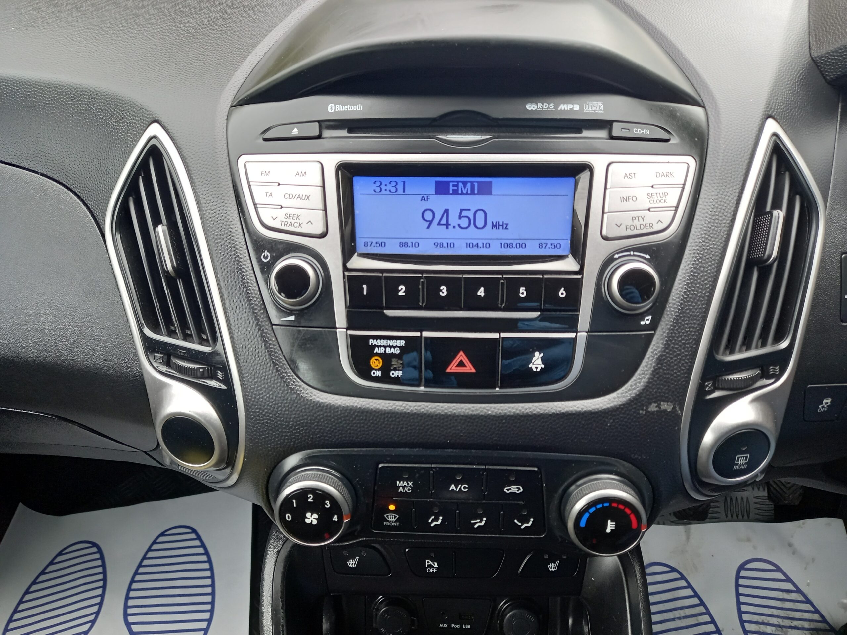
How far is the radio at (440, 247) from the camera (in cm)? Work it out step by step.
Endpoints: (233, 177), (702, 177)
Physical size ≈ 27.7 cm
Size in the image = 702 - 233 = 469 px
Focal length ≈ 610 px
Distance from the camera = focal length · physical size / size in the image = 610 · 27.7 / 469 = 36.0 cm
